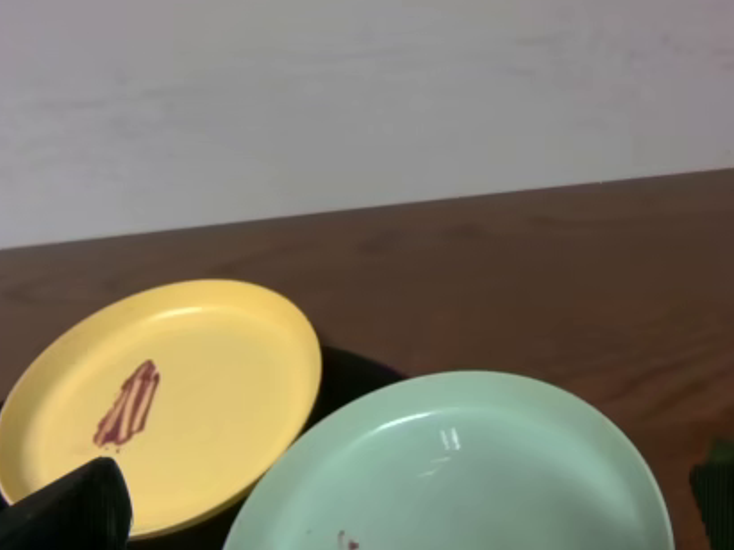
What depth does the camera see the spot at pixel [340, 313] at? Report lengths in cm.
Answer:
Around 44.0 centimeters.
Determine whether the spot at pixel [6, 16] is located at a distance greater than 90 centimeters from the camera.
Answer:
No.
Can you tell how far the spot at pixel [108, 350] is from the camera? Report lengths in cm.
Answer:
I'd say 37.5 centimeters.
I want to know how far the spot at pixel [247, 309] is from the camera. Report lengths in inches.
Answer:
Approximately 15.1 inches.
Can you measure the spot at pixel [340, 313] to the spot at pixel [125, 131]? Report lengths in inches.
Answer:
The distance is about 11.7 inches.
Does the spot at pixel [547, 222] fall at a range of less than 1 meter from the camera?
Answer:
Yes.
